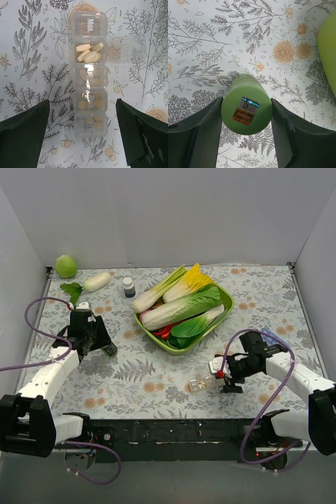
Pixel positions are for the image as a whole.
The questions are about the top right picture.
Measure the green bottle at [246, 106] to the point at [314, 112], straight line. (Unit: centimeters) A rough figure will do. 21 cm.
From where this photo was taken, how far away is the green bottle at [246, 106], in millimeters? 129 mm.
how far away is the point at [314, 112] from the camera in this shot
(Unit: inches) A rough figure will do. 11 in.
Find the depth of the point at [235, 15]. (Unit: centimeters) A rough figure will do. 22 cm.
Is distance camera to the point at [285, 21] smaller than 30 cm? Yes.
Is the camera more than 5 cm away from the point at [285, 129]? Yes.
